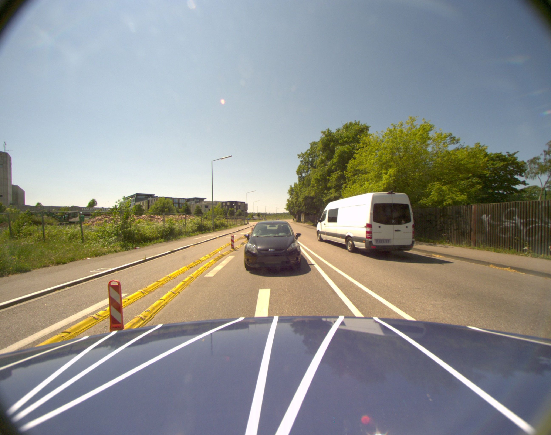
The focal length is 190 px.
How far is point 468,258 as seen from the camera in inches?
297

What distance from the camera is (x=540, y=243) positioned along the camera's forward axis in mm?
6919

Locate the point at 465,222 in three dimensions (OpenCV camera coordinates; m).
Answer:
(9.30, 0.16, 9.54)

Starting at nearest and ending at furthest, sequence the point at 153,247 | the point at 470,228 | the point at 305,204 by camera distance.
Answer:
the point at 470,228 < the point at 153,247 < the point at 305,204

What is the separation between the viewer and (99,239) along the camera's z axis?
390 inches

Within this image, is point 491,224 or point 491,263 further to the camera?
point 491,224

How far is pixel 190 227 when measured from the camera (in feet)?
59.9

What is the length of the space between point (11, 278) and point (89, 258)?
2336mm

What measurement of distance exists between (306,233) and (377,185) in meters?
9.55

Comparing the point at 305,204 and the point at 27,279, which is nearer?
the point at 27,279

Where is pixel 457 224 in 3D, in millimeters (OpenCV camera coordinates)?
(9261, 251, 9903)

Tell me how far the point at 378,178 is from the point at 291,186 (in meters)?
50.6

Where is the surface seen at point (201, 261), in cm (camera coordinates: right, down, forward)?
(-287, 160, 744)

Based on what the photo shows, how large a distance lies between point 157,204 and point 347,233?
68156mm

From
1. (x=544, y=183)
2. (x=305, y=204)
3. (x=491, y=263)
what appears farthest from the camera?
(x=544, y=183)

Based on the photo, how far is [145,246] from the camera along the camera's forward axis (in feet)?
36.1

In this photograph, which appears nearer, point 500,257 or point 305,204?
point 500,257

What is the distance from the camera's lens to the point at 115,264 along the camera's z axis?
7.24 m

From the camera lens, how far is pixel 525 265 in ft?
21.0

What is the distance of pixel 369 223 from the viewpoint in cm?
729

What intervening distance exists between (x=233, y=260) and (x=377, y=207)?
5833mm

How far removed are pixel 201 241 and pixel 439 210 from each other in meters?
15.3

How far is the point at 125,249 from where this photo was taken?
9612mm
